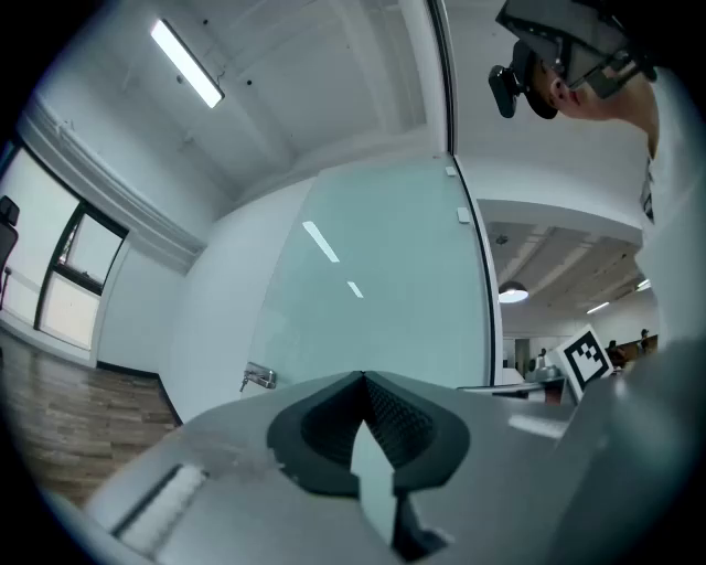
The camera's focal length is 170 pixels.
What's the range from the camera to the door @ (376, 288) in cm? Roughly is fine. Say it as you would aloud. Not visible? Then just say "None".
fifty-seven centimetres
